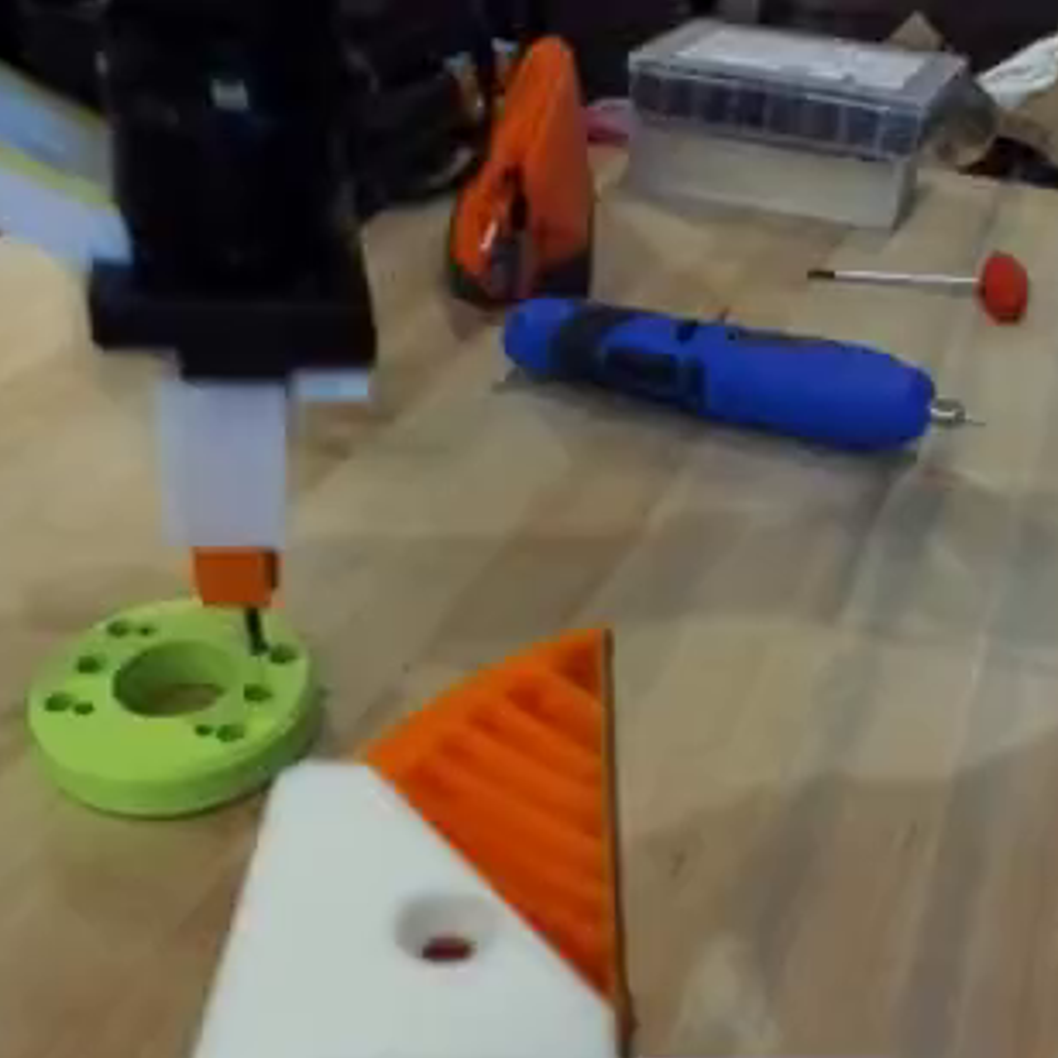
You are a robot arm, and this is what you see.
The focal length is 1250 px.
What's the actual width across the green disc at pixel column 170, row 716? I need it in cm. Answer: About 8.4 centimeters
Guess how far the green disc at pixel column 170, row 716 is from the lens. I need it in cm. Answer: About 41.5 centimeters
